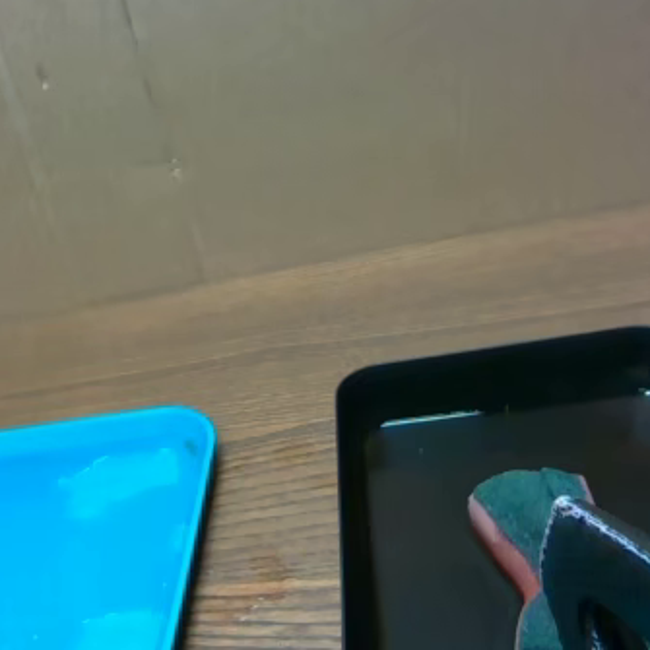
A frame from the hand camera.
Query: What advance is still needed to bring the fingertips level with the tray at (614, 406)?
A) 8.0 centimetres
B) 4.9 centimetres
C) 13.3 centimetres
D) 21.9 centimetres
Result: D
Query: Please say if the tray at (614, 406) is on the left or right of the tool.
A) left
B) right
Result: B
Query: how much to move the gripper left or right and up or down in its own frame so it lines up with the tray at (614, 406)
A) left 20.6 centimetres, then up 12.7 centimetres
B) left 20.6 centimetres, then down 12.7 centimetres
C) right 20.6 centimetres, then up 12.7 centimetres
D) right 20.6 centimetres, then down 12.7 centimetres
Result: D
